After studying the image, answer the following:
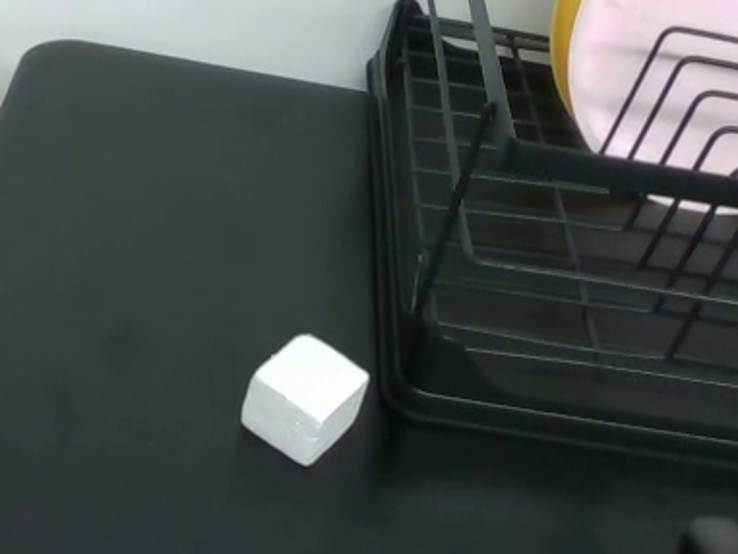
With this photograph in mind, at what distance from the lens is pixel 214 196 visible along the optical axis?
596 mm

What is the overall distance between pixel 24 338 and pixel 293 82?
0.285m

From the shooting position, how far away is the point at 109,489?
0.429 meters

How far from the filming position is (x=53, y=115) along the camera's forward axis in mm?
624

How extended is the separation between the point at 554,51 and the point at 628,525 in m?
0.272

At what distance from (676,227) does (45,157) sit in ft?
1.094

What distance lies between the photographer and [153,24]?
28.51 inches

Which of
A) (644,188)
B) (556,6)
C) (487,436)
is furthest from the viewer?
(556,6)

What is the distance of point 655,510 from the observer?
1.583ft

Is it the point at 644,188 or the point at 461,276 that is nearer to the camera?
the point at 644,188

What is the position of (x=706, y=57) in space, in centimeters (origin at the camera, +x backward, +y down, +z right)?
(-63.8, -11.7, 17.8)

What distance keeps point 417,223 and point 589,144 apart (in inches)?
5.74

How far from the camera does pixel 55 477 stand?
0.428 metres

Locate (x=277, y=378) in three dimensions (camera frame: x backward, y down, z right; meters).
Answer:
(-0.454, 0.040, -0.035)

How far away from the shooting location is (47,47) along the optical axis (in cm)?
67.9

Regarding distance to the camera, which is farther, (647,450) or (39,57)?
(39,57)

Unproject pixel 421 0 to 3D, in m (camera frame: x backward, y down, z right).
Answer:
(-0.727, -0.170, 0.032)

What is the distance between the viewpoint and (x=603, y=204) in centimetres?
63.4

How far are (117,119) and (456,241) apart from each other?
20.9 centimetres

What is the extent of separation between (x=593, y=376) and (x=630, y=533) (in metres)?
0.072

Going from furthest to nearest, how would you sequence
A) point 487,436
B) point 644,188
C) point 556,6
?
point 556,6 > point 487,436 > point 644,188

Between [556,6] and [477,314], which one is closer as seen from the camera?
[477,314]

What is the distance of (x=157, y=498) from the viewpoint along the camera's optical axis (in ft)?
1.412
